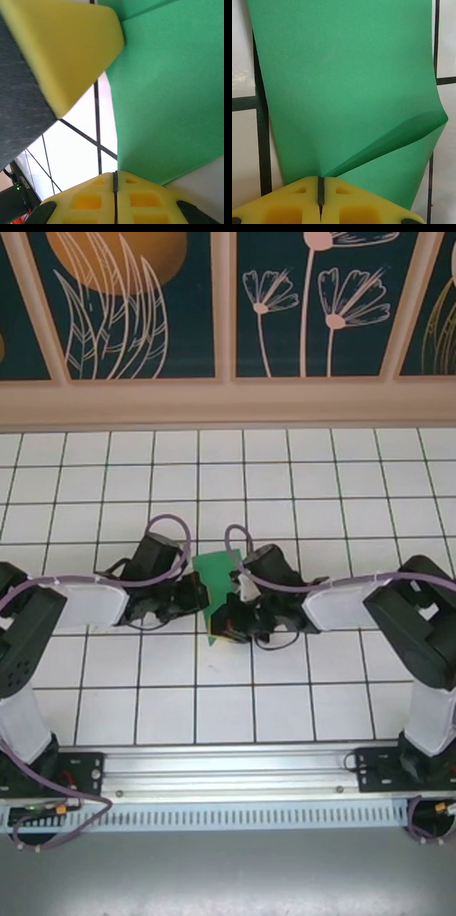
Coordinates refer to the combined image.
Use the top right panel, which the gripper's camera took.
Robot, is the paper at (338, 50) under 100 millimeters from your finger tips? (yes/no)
Yes.
